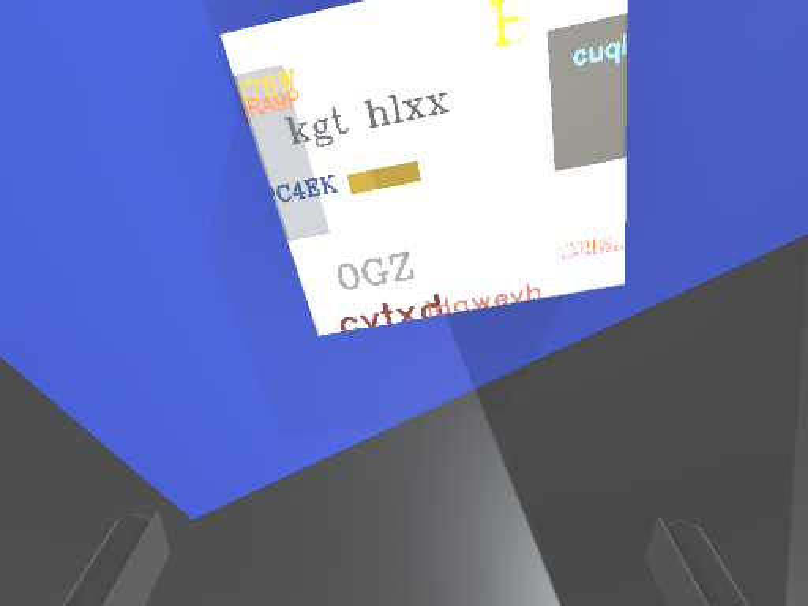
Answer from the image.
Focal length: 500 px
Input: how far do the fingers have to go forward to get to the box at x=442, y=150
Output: 2.0 cm
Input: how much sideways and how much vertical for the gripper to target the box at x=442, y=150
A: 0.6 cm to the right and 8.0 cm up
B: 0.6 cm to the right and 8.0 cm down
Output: A
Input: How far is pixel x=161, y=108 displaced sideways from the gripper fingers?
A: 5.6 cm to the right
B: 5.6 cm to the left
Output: B
